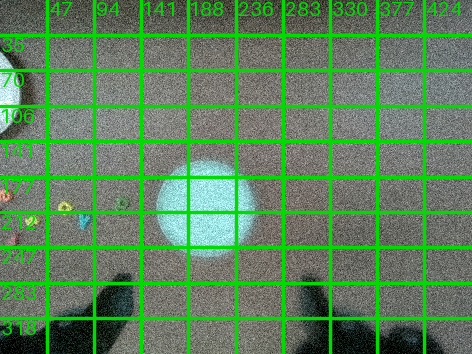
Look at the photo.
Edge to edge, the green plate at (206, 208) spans 19.9 centimeters.
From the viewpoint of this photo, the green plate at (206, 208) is 60.0 centimeters away.
